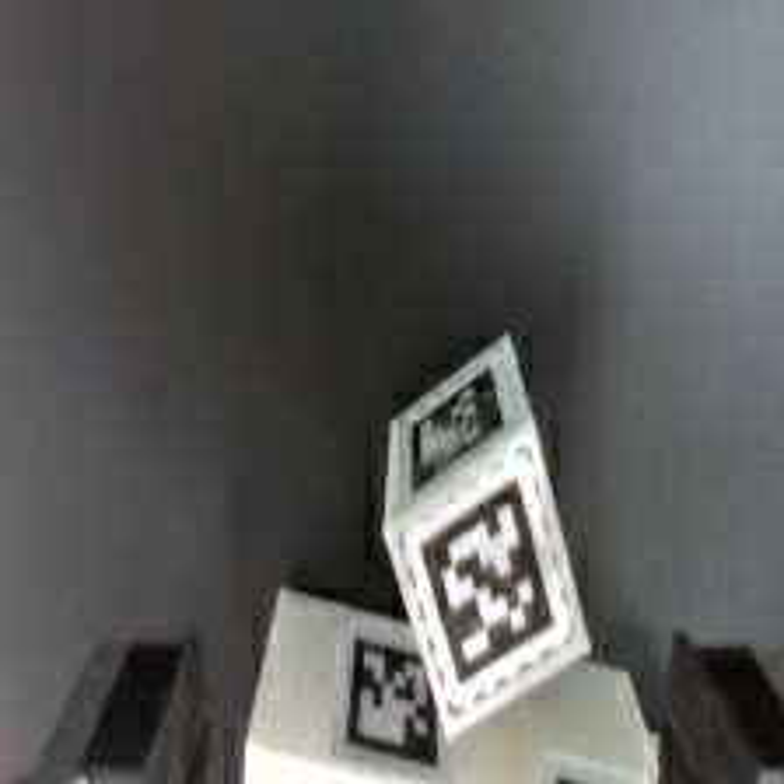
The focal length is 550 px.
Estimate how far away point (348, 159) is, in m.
0.121
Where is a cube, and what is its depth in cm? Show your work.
Position in the image: (470, 526)
Edge pixels: (392, 562), (556, 514)
Apparent size = √((556 - 392)² + (562 - 514)²) = 171 px
Real size ≈ 3.1 cm
Distance from the camera = focal length × real size / apparent size = 550 × 3.1 / 171 = 10.0 cm
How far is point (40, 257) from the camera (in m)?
0.127
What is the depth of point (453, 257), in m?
0.124
